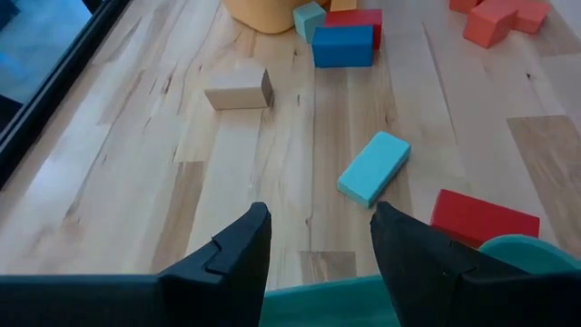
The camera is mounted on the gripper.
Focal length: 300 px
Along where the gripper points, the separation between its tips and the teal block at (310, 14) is 267 mm.
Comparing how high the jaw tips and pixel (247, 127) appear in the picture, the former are lower.
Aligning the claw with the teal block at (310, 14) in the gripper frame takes 8 mm right and 104 mm up.
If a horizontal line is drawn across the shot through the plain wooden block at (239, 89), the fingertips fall below it.
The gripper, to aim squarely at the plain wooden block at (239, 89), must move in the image up.
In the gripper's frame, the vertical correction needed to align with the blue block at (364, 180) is 30 mm down.
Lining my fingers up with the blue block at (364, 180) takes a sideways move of 43 mm right.
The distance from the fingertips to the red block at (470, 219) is 137 mm.
